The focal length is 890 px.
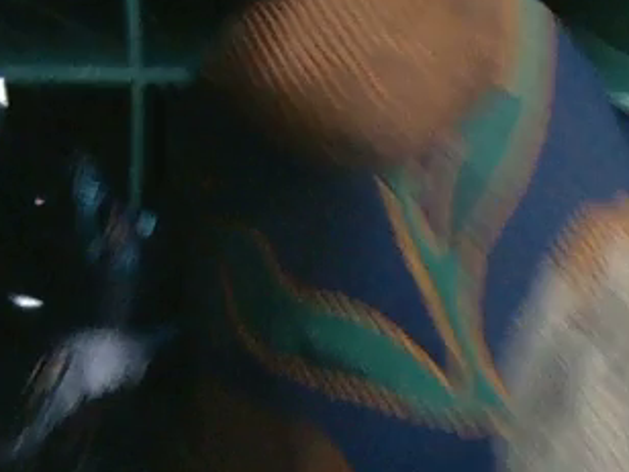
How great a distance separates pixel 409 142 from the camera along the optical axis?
0.072 meters

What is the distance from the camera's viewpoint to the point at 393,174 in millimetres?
72

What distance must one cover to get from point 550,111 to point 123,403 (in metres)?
0.059

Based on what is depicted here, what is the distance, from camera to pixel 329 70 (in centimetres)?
7.3

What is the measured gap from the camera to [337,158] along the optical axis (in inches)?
2.89

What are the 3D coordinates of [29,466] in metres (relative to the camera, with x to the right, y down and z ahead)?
(-0.032, 0.026, 0.099)

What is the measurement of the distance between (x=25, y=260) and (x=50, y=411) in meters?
0.017

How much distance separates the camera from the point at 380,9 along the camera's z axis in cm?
7.3

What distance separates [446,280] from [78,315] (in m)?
0.048

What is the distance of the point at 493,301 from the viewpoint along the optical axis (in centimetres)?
7.0

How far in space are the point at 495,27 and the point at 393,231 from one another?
1.8 centimetres

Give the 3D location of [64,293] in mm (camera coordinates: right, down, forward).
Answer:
(-28, 7, 101)

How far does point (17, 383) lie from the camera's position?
100 millimetres

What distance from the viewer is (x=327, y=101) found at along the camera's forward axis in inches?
2.88

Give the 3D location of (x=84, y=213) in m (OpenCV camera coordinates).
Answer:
(-0.025, -0.002, 0.100)

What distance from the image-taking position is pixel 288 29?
2.90 inches

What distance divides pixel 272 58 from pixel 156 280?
0.035 meters
